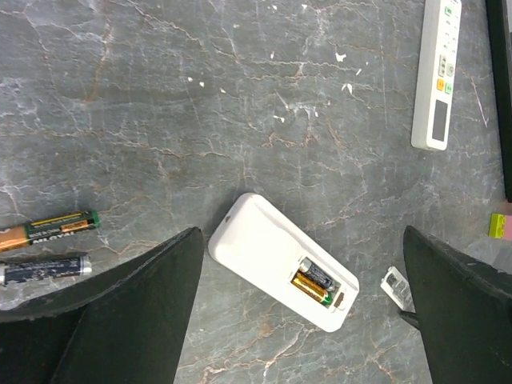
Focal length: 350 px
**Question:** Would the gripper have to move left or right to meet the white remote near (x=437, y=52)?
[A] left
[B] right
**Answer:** B

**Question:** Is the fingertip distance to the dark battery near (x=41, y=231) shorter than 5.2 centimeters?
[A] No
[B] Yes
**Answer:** A

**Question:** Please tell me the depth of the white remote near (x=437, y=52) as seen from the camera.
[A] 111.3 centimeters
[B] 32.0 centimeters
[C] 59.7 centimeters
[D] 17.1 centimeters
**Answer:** B

